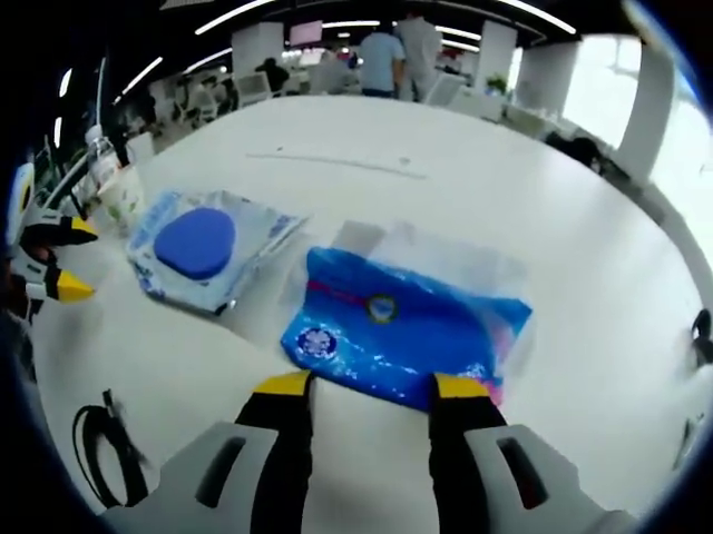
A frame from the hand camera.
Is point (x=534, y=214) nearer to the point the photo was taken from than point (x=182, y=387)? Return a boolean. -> False
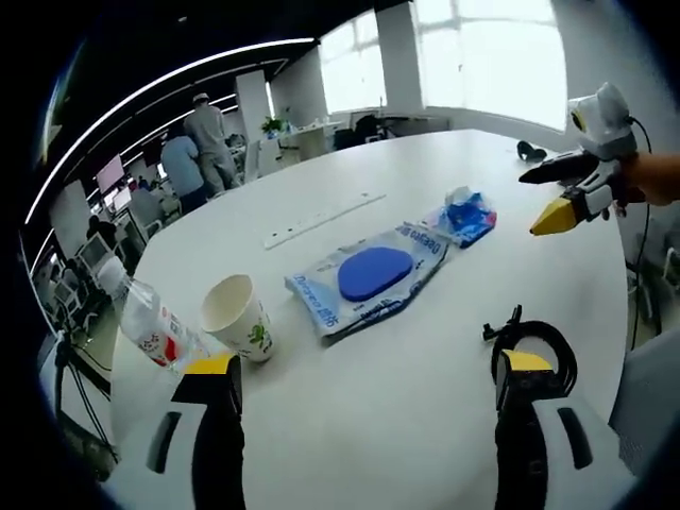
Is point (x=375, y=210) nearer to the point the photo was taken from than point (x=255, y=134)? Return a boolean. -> True
